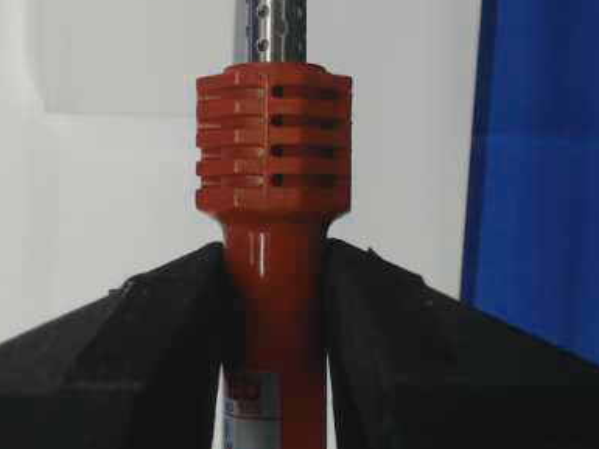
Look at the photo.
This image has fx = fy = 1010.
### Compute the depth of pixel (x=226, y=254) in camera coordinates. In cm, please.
15.4 centimeters

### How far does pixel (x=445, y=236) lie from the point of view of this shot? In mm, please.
344 millimeters

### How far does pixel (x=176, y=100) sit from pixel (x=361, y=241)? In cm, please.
7.8 centimeters

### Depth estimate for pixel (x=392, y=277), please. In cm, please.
12.6 centimeters

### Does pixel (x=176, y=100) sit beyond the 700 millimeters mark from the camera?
no

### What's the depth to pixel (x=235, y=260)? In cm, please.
15.3 centimeters

